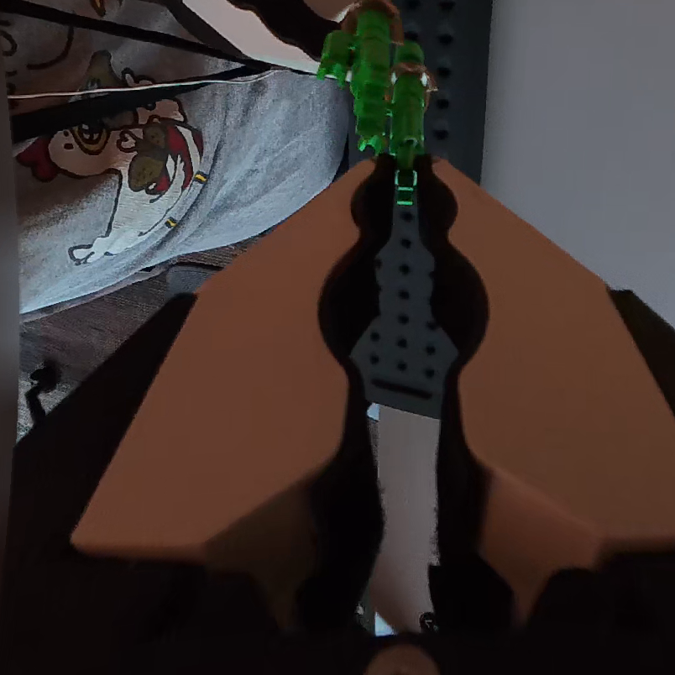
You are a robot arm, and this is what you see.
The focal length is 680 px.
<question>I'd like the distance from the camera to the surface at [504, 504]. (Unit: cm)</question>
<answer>7.1 centimetres</answer>
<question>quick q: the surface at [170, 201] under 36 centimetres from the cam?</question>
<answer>no</answer>
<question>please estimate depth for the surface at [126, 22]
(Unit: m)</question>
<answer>0.410 metres</answer>
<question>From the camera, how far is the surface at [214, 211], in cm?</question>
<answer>53.8 centimetres</answer>
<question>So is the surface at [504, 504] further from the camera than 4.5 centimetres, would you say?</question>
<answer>yes</answer>
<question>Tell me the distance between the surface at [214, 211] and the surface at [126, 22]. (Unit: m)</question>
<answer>0.163 metres</answer>
